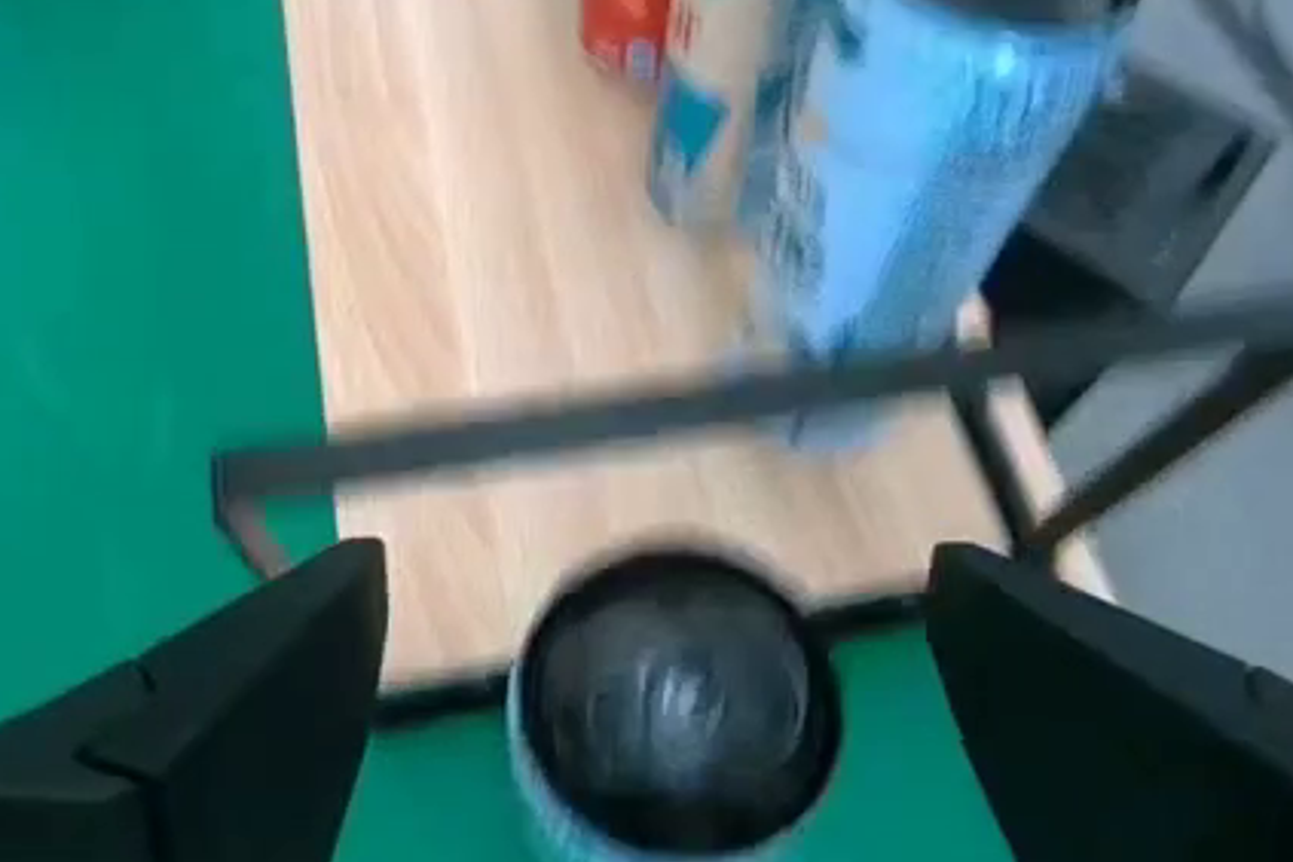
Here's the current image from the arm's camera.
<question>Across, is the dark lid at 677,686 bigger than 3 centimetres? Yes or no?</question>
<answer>yes</answer>
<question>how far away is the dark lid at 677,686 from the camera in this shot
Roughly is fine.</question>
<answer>The depth is 16 centimetres.</answer>
